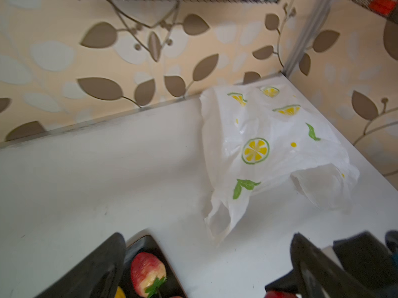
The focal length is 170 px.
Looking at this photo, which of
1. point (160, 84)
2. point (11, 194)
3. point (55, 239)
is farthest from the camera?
point (160, 84)

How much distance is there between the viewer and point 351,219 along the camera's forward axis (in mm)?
425

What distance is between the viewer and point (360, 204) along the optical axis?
447 millimetres

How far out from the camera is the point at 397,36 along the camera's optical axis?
17.20 inches

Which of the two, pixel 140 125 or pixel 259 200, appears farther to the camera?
pixel 140 125

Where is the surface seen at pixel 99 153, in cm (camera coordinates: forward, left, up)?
(48.2, 27.5, -1.1)

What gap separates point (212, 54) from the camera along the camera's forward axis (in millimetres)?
559

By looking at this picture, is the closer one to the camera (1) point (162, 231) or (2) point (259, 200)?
(1) point (162, 231)

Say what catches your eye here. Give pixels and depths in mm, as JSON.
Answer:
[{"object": "thin crinkly white plastic bag", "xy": [267, 144], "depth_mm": 338}]

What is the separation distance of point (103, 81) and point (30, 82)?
0.153 metres

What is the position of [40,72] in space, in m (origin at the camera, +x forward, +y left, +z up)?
(0.413, 0.372, 0.168)

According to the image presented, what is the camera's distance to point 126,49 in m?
0.447

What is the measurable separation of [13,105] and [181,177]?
17.89 inches

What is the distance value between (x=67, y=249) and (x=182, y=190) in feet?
0.860

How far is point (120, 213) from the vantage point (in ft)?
1.328

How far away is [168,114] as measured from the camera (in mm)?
571

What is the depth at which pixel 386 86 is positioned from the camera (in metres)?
0.484

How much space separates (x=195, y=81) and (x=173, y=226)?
0.460 meters
